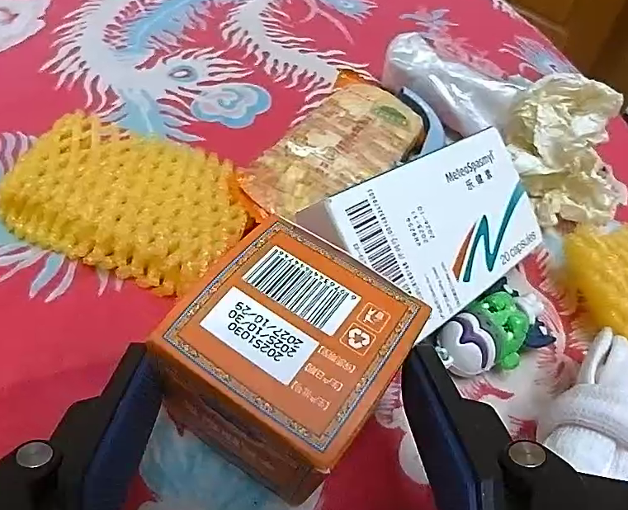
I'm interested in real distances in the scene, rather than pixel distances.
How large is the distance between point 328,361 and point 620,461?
0.091 meters

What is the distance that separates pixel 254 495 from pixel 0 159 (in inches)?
6.19

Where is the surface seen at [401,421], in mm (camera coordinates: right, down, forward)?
(27, 50, 147)

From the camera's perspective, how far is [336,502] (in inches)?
5.07

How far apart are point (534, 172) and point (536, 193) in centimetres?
1.5

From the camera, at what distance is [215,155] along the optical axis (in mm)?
181

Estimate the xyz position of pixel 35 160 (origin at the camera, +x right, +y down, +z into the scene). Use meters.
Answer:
(-0.095, -0.031, 0.154)

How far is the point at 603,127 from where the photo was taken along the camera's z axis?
0.184 meters

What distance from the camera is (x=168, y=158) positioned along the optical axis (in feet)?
0.571

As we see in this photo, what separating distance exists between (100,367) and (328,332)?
7.6 cm

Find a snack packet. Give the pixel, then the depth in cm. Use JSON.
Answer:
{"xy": [340, 145], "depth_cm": 18.4}

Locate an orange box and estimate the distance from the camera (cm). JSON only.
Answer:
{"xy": [289, 351], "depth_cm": 9.7}

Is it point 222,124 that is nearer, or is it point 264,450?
point 264,450

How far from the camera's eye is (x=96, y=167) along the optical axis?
0.161 metres

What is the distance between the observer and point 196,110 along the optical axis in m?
0.213

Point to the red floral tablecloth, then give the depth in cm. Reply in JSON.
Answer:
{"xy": [49, 5], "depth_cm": 24.8}

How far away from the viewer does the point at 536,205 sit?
208 mm

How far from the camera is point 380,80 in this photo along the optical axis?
260 millimetres

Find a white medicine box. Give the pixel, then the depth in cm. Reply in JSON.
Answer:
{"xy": [429, 219], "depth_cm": 15.5}

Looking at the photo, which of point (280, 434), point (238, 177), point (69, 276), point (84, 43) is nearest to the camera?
point (280, 434)

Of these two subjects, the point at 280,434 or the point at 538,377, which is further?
the point at 538,377
